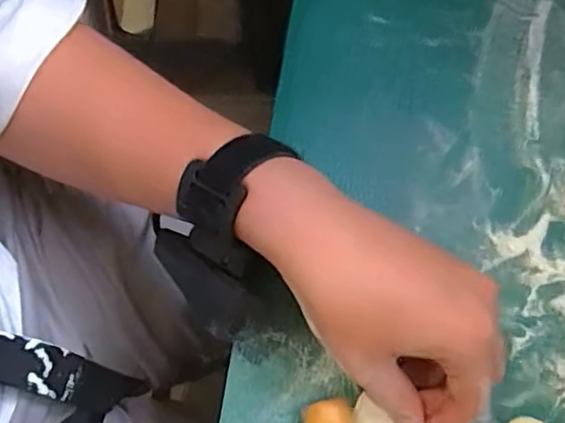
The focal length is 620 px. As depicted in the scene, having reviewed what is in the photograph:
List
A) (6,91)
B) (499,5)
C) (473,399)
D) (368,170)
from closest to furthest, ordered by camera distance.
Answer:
(473,399) → (6,91) → (368,170) → (499,5)

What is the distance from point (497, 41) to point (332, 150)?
0.476 feet

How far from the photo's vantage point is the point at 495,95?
1.367 ft

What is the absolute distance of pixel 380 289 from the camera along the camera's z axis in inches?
11.20

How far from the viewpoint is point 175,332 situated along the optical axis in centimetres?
50.2

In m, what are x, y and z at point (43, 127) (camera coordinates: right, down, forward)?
(-0.135, -0.047, 0.355)

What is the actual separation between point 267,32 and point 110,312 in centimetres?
87.1

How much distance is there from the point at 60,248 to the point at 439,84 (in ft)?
0.991

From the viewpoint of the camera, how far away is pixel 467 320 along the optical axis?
0.922 feet

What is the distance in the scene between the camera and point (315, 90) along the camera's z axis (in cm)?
40.7

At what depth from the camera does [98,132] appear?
338 mm

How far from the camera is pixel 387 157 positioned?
398mm

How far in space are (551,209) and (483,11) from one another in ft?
0.486

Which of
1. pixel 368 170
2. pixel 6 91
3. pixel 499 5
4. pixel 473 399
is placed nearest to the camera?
pixel 473 399

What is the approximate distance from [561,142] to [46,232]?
1.224 feet

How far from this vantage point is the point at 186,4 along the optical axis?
125.0 centimetres

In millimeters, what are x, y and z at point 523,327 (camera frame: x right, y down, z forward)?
(141, 68, 363)

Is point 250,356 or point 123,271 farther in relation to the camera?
point 123,271

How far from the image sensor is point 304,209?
0.291m

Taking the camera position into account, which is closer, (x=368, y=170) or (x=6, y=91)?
(x=6, y=91)

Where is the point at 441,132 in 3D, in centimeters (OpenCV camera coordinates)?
(10.3, -5.1, 40.7)

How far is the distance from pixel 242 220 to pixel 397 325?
0.087 metres

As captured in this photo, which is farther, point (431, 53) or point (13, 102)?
point (431, 53)
